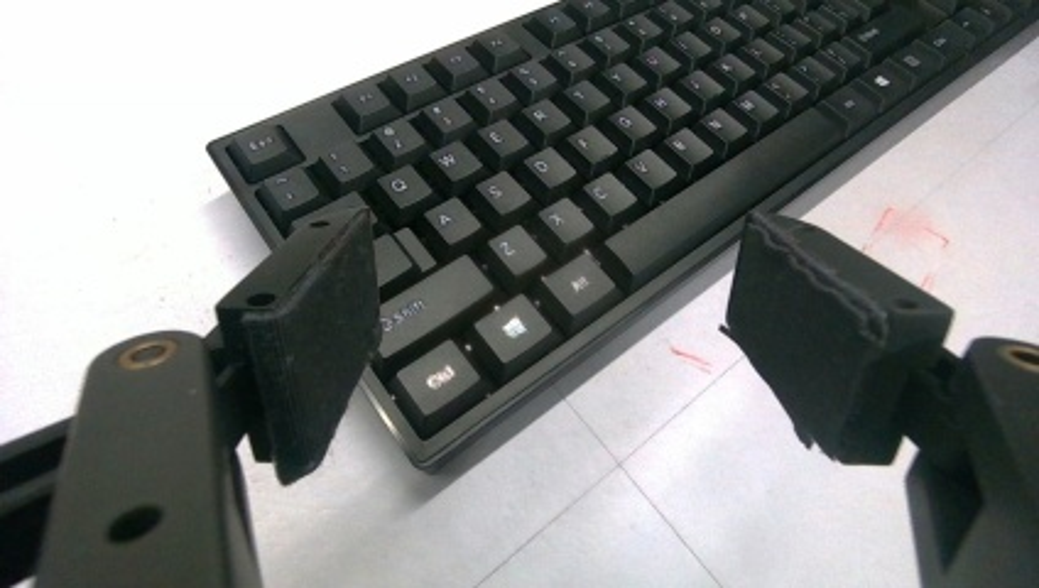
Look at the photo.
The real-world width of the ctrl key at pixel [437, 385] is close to 2.0 centimetres.
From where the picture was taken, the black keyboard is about 18.2 centimetres away.
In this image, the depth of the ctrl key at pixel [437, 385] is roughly 13.4 centimetres.
